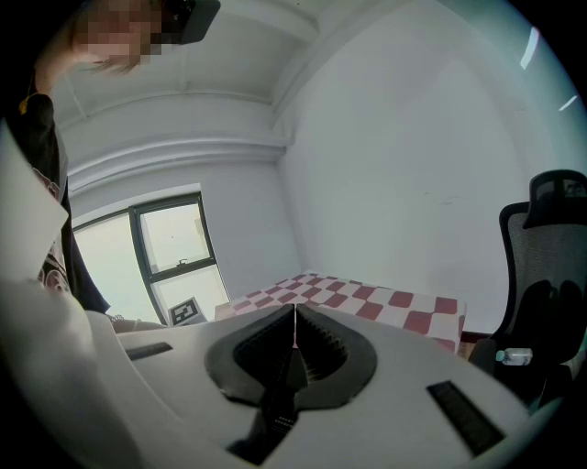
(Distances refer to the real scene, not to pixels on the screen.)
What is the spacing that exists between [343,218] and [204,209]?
4.805 feet

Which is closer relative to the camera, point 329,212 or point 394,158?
point 394,158

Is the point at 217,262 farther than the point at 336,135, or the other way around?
the point at 217,262

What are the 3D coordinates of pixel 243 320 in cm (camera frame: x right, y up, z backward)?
(-3.0, -5.1, -7.2)

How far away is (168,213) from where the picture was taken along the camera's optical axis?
4.504 ft

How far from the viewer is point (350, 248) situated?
1214 mm

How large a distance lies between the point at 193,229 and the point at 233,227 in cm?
58.1

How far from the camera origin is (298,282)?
0.74 metres

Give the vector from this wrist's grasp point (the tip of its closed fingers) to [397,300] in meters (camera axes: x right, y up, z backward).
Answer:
(0.337, -0.160, -0.250)

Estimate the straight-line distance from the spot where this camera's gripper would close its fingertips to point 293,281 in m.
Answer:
0.69

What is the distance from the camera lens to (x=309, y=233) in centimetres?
165.3

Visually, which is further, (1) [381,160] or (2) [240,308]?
(1) [381,160]

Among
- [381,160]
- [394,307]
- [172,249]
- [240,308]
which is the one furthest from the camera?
[172,249]

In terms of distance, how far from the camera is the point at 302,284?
0.70 metres

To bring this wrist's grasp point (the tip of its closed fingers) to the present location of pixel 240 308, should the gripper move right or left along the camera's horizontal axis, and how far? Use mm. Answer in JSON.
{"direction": "left", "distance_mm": 237}

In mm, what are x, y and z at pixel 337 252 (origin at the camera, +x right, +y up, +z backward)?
(442, -182, -1348)

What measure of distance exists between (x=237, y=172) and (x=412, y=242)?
1.90 metres

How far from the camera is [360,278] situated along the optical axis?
1180 mm

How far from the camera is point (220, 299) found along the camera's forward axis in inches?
64.90

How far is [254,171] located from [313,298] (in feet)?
5.59

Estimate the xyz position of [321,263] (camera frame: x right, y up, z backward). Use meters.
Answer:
(0.326, -0.345, -1.603)

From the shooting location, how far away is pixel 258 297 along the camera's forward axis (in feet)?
2.16

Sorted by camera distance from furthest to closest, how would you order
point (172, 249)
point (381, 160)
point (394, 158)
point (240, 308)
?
point (172, 249), point (381, 160), point (394, 158), point (240, 308)

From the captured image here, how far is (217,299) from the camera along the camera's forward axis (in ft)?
5.35

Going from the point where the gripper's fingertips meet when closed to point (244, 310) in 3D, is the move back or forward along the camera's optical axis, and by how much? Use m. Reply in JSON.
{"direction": "forward", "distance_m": 0.443}

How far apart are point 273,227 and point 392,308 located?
160.2cm

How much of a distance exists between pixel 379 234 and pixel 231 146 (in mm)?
1667
